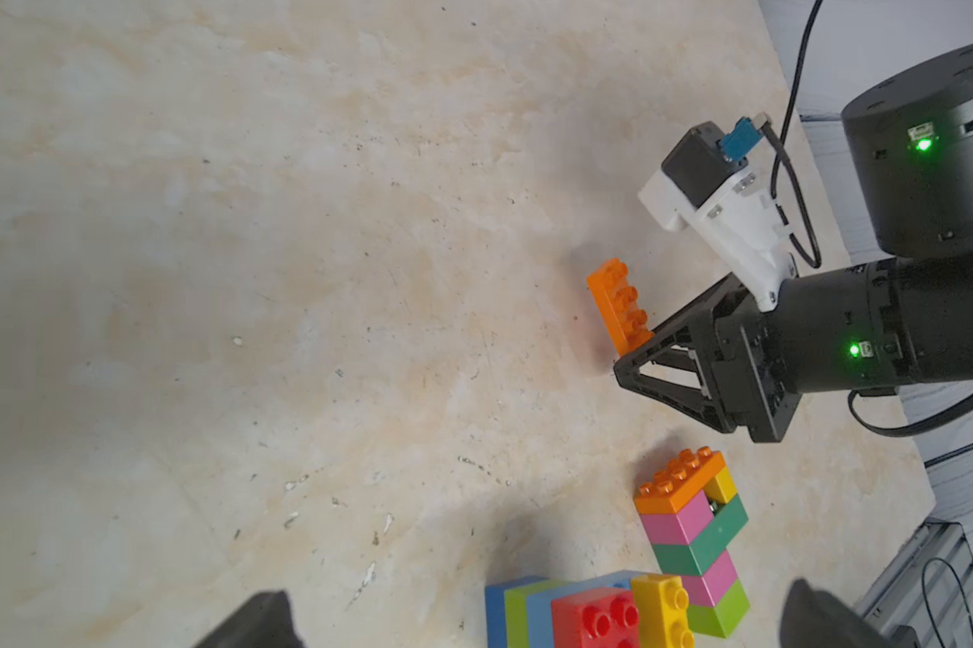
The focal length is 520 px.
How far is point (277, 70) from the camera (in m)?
0.274
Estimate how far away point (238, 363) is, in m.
0.227
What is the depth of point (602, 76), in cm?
44.2
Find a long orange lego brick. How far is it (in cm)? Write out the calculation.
Position in the image: (692, 469)
Edge pixels: (642, 513), (714, 451)
Size in pixels = sqrt((714 - 642)^2 + (513 - 451)^2) = 95 px
Real size: about 6.4 cm
Distance from the camera = focal length * real size / size in pixels = 520 * 6.4 / 95 = 35.0 cm
